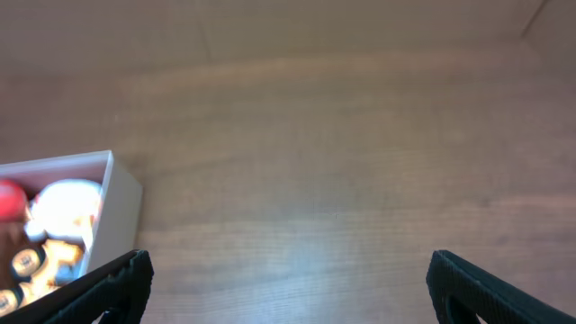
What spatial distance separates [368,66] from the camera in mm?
601

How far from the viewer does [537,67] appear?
22.52 inches

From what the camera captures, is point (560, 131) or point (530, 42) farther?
point (530, 42)

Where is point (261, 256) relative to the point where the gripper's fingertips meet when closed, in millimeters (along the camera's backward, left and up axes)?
(-289, 31, -92)

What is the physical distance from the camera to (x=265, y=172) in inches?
18.21

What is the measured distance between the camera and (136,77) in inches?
24.50

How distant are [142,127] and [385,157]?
0.432m

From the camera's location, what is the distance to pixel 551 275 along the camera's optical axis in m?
0.352

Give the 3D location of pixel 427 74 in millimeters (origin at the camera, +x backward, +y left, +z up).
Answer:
(-578, -284, 172)

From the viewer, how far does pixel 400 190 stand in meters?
0.430

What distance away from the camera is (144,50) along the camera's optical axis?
0.584 m

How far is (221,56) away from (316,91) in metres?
0.214

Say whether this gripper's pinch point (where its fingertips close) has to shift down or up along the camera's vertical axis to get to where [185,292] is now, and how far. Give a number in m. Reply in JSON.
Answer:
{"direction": "down", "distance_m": 0.130}

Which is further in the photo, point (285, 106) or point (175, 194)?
point (285, 106)

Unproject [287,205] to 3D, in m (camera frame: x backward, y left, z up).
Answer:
(-0.426, -0.003, -0.065)

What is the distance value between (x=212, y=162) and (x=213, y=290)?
7.83 inches

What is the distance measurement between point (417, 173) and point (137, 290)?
1.430 feet

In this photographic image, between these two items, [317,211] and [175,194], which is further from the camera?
[175,194]

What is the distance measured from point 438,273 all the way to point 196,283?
0.345 metres

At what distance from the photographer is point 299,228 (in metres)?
0.405

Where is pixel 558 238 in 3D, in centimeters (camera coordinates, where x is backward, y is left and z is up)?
(-37.7, -35.6, -10.1)

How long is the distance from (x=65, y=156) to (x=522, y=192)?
73.4cm

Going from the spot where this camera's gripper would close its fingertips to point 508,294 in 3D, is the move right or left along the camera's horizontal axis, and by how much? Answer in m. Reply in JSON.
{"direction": "right", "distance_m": 0.049}

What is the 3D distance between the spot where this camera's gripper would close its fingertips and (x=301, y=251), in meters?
0.304

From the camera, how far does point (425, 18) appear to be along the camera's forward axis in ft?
1.857

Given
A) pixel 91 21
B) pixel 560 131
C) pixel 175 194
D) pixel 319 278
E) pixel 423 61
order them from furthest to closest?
pixel 423 61, pixel 91 21, pixel 560 131, pixel 175 194, pixel 319 278

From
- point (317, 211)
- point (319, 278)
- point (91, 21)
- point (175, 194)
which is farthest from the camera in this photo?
point (91, 21)
